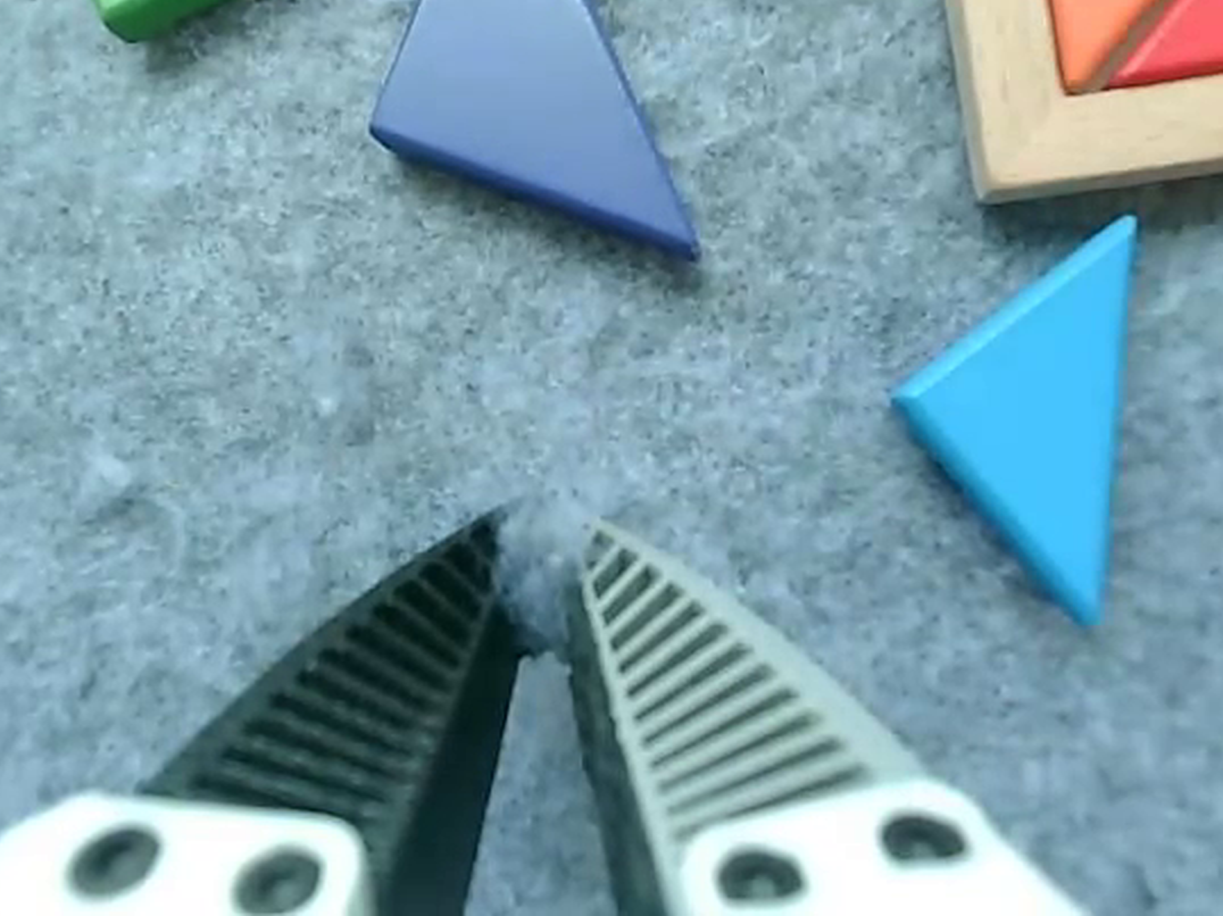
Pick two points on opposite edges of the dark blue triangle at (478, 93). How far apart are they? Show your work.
Real span ≈ 3.3 cm
Edges: (375, 140), (605, 36)
Span in pixels = √((605 − 375)² + (140 − 36)²) = 252 px
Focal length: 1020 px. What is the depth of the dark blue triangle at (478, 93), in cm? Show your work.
Distance from the camera = focal length × real span ÷ span in pixels = 1020 × 3.3 ÷ 252 = 13.4 cm
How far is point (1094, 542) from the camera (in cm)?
11.6
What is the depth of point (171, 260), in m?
0.147
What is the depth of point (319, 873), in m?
0.072
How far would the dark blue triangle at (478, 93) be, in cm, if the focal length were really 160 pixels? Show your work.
Distance from the camera = focal length × real span ÷ span in pixels = 160 × 3.3 ÷ 252 = 2.1 cm
